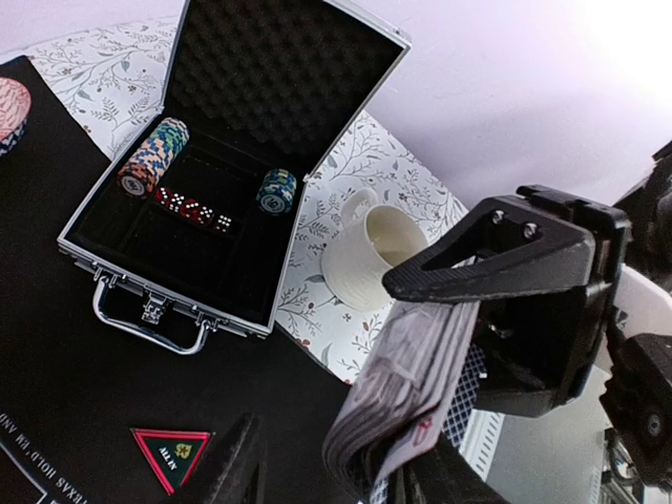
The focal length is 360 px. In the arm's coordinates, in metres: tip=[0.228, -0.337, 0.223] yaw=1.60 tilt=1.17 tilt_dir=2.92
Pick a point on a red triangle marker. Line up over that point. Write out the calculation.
Red triangle marker: pixel (170, 457)
Going straight down, the gripper lands at: (333, 428)
Gap right in the picture ≈ -0.022 m
Gap up in the picture ≈ -0.007 m
Picture right, in the arm's axes = (cos(yaw), sin(yaw)) = (cos(1.60), sin(1.60)) = (-0.029, 1.000)
Picture up, in the arm's axes = (-sin(yaw), cos(yaw)) = (-1.000, -0.029)
Move = gap right × picture right + gap up × picture up = -0.022 × (-0.029, 1.000) + (-0.007) × (-1.000, -0.029) = (0.008, -0.022) m
Target = tip + move = (0.228, -0.337) + (0.008, -0.022) = (0.236, -0.359) m
Distance to move = √(0.008² + (-0.022)²) = 0.023 m
Lined up already (within 0.02 m)? 0.023 ≥ 0.02, so no
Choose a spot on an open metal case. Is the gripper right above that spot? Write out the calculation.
Open metal case: pixel (138, 316)
Going straight down, the gripper lands at: (333, 428)
Gap right in the picture ≈ -0.071 m
Gap up in the picture ≈ 0.102 m
Picture right, in the arm's axes = (cos(yaw), sin(yaw)) = (cos(1.60), sin(1.60)) = (-0.029, 1.000)
Picture up, in the arm's axes = (-sin(yaw), cos(yaw)) = (-1.000, -0.029)
Move = gap right × picture right + gap up × picture up = -0.071 × (-0.029, 1.000) + 0.102 × (-1.000, -0.029) = (-0.100, -0.074) m
Target = tip + move = (0.228, -0.337) + (-0.100, -0.074) = (0.128, -0.411) m
Distance to move = √((-0.100)² + (-0.074)²) = 0.124 m
Lined up (within 0.02 m)? 0.124 ≥ 0.02, so no
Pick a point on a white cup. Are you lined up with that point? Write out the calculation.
White cup: pixel (368, 247)
Going straight down, the gripper lands at: (333, 428)
Gap right in the picture ≈ 0.115 m
Gap up in the picture ≈ 0.196 m
Picture right, in the arm's axes = (cos(yaw), sin(yaw)) = (cos(1.60), sin(1.60)) = (-0.029, 1.000)
Picture up, in the arm's axes = (-sin(yaw), cos(yaw)) = (-1.000, -0.029)
Move = gap right × picture right + gap up × picture up = 0.115 × (-0.029, 1.000) + 0.196 × (-1.000, -0.029) = (-0.199, 0.109) m
Target = tip + move = (0.228, -0.337) + (-0.199, 0.109) = (0.029, -0.228) m
Distance to move = √((-0.199)² + 0.109²) = 0.227 m
Lined up (within 0.02 m)? 0.227 ≥ 0.02, so no
